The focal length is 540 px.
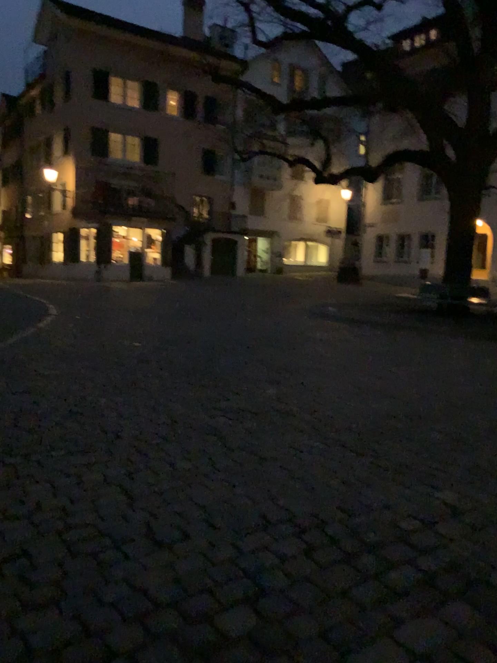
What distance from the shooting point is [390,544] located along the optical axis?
2521 millimetres

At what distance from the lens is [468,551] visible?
2480mm

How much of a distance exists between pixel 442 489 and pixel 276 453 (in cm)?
105

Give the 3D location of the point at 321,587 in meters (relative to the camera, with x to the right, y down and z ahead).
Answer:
(0.29, 1.05, 2.17)

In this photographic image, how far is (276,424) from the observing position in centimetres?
423

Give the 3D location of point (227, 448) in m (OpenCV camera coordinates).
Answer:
(-0.13, 0.84, 3.67)

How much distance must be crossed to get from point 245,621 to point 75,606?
63cm

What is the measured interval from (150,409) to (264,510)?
1915 mm

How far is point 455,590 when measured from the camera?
2.19m

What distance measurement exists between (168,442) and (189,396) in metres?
1.21

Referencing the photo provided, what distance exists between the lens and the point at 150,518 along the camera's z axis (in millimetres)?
2646

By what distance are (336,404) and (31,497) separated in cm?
286

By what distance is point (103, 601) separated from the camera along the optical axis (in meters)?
2.01

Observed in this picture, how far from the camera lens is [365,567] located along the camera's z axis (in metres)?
2.32

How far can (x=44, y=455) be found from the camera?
337cm

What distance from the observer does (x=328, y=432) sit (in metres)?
4.10

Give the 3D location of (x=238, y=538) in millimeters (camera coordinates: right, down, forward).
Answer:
(-43, 986, 2492)
